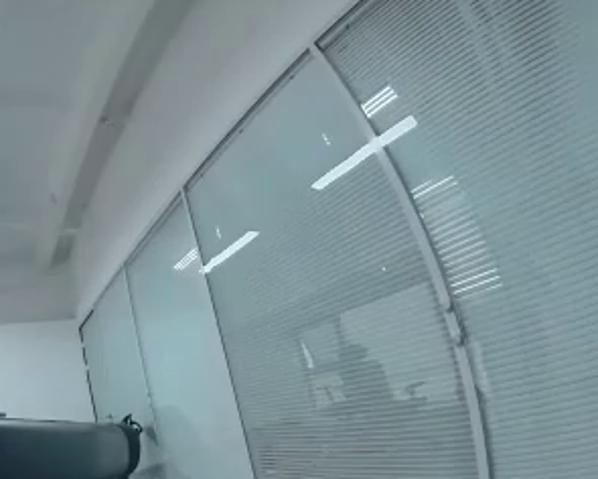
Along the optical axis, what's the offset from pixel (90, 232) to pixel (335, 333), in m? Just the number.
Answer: -1.80
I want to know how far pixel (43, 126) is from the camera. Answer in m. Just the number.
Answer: 2.11
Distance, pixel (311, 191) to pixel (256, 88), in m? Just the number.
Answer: 0.66
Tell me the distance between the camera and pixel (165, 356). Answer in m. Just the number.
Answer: 1.96
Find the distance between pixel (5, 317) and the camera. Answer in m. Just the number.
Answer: 2.69
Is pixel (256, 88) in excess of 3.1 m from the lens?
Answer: no
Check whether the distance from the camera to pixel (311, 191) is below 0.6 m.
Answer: no
